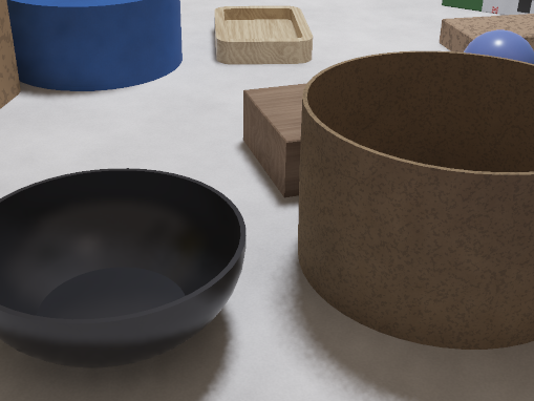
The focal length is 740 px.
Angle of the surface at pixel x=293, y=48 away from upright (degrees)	0
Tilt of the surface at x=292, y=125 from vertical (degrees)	90
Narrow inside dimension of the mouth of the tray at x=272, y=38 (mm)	48
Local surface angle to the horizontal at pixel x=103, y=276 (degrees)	0
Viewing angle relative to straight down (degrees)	60
